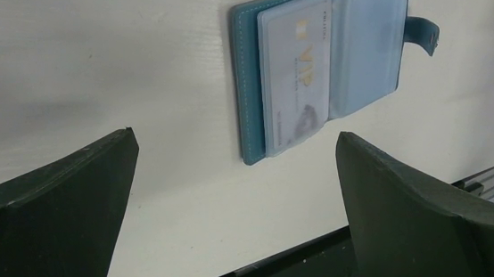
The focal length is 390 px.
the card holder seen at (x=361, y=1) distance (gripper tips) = 154 millimetres
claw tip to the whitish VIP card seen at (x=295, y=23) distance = 102 millimetres
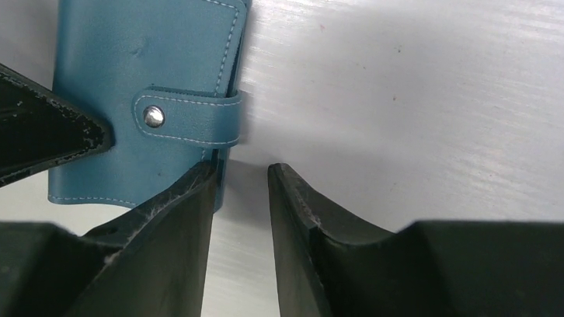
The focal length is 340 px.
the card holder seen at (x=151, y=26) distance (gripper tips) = 71 millimetres
